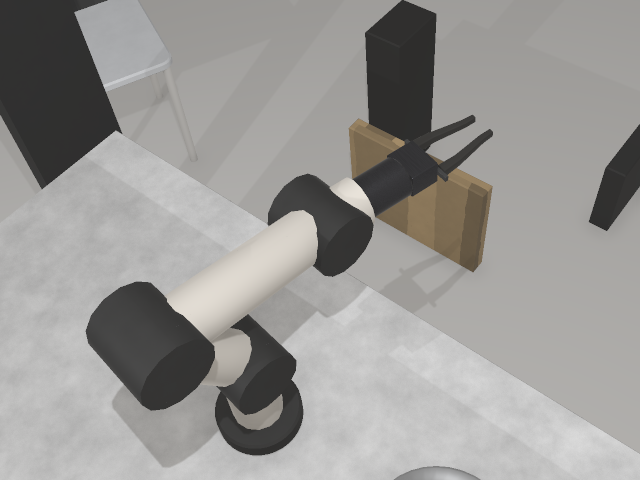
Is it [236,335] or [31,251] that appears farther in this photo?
[31,251]

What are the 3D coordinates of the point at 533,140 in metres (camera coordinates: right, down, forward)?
(0.747, -0.348, 2.755)

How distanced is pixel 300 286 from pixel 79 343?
40.1 centimetres

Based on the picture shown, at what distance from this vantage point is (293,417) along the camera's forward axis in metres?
1.229

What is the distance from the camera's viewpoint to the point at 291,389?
1258mm

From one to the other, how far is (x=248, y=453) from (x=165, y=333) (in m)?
0.411

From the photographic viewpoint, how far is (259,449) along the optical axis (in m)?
1.210

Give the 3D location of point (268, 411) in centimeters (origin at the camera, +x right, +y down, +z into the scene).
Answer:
(-7.8, 25.9, 118.8)

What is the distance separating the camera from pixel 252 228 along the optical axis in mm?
1506

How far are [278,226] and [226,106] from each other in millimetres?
1991

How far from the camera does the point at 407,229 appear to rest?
8.273ft

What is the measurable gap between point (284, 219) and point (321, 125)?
1830 mm

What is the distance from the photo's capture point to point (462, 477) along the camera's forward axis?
1168 mm

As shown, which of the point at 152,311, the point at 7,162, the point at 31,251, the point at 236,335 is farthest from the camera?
the point at 7,162

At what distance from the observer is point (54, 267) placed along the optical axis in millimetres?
1488

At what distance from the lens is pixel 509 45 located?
10.049 feet

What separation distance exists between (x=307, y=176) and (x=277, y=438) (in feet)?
1.329

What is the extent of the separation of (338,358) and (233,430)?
0.710 ft

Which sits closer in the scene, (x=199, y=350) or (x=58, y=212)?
(x=199, y=350)

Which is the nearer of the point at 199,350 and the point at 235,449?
the point at 199,350

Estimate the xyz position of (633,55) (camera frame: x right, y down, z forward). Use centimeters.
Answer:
(118.4, -69.7, 297.3)

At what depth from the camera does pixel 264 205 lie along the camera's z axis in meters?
2.675

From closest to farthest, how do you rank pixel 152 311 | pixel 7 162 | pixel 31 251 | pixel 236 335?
pixel 152 311 → pixel 236 335 → pixel 31 251 → pixel 7 162
